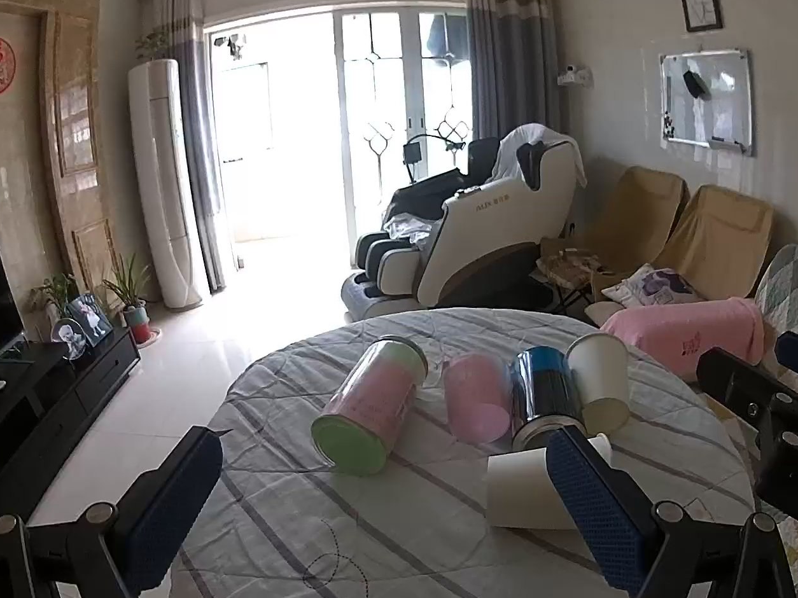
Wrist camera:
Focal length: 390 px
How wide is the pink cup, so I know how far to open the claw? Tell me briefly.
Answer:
Width-wise, the pink cup comes in at 6.0 cm.
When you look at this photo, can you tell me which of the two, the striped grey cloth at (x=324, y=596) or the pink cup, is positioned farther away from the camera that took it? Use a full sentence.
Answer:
Of the striped grey cloth at (x=324, y=596) and the pink cup, the more remote from the camera is the pink cup.
